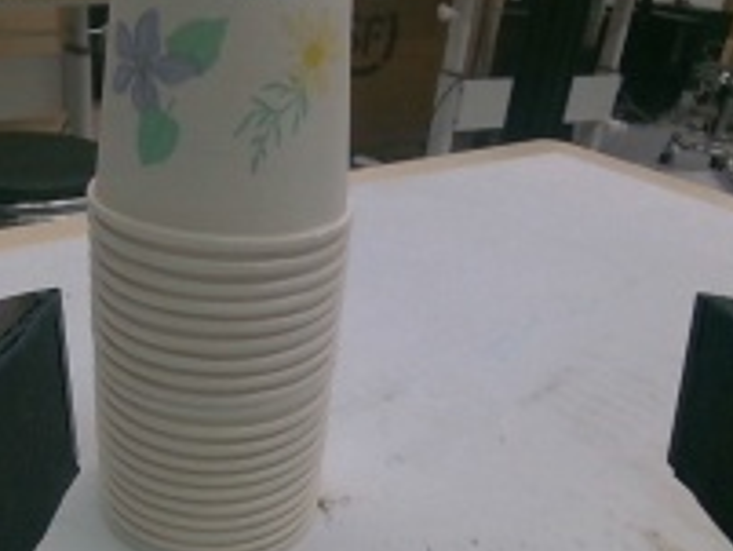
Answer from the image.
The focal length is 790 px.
Input: how far is it the spot at (326,282) to the spot at (184,67)
Answer in centimeters. Just the number.
Output: 6.7
Input: which of the spot at (184,67) and the spot at (154,436) does the camera see from farther away
Output: spot at (154,436)
Input: Work out how far the spot at (691,85) is from the camera's viewpoint. Answer in centimeters. Just the number.
Output: 432.5
Input: What's the distance from my viewpoint to the spot at (326,282)? Answer in centimeters. Just the number.
Output: 21.1
Input: Distance between the spot at (691,85) and the spot at (468,20) please
Answer in centimeters. Just the number.
Output: 246.4
Input: Check which of the spot at (297,399) and the spot at (650,516) is farther from the camera.
Output: spot at (650,516)
